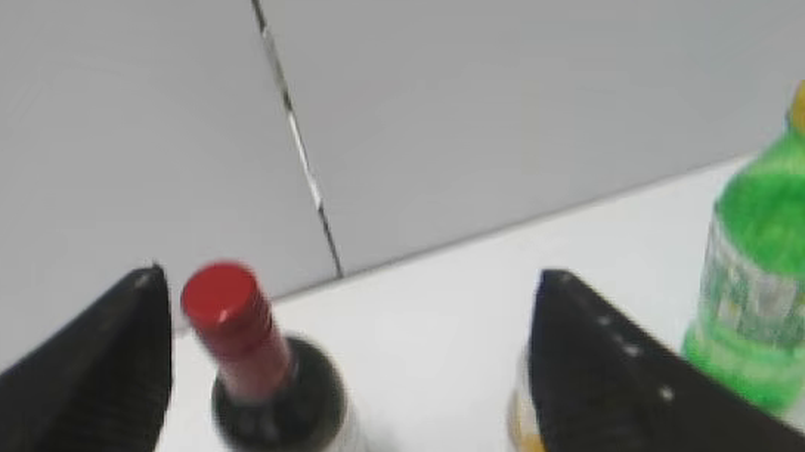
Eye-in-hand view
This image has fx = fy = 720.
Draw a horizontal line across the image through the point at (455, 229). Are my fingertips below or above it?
below
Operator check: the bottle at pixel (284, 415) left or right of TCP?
left
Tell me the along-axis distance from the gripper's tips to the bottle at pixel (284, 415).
around 0.144 m
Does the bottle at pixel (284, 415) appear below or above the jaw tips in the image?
below
